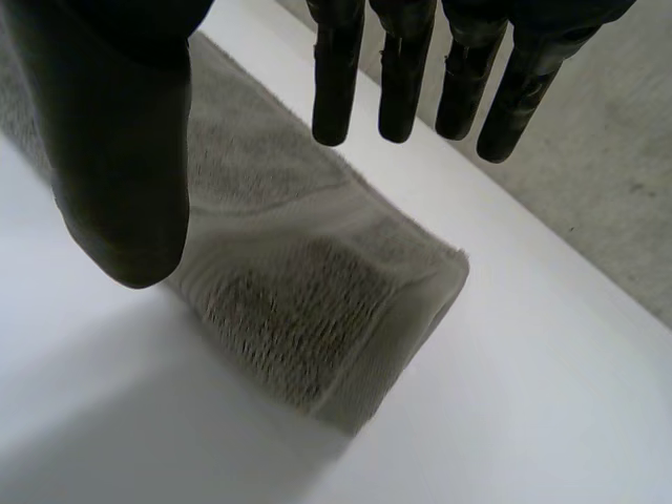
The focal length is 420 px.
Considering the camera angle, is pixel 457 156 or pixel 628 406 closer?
pixel 628 406

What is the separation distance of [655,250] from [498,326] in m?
0.32

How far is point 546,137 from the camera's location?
1.819 feet

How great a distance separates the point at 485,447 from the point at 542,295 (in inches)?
8.44

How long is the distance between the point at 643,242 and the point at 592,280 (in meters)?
0.09

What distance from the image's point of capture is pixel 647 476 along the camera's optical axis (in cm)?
32.2

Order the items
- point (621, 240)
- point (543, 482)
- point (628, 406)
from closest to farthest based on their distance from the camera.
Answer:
point (543, 482)
point (628, 406)
point (621, 240)

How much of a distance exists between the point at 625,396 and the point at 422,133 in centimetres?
38.9

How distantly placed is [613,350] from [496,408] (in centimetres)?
21.3

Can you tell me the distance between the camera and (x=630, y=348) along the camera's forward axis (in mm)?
442

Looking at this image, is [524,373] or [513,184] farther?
[513,184]

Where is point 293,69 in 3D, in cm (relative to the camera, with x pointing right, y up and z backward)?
(-4.8, 22.2, -51.1)

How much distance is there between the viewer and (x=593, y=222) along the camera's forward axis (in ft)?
1.80

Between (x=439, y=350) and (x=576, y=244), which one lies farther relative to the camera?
(x=576, y=244)

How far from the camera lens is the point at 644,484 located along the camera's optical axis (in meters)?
0.31

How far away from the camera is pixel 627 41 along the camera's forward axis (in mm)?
484

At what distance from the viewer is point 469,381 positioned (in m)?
0.30

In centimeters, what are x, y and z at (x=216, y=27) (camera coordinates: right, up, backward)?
(-13.6, 26.0, -48.4)

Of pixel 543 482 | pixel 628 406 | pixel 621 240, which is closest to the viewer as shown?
pixel 543 482

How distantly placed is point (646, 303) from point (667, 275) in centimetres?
4.5

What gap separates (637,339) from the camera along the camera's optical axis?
18.28 inches

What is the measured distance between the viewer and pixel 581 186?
0.55 metres

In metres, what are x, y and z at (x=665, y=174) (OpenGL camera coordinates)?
(0.404, 0.090, -0.497)
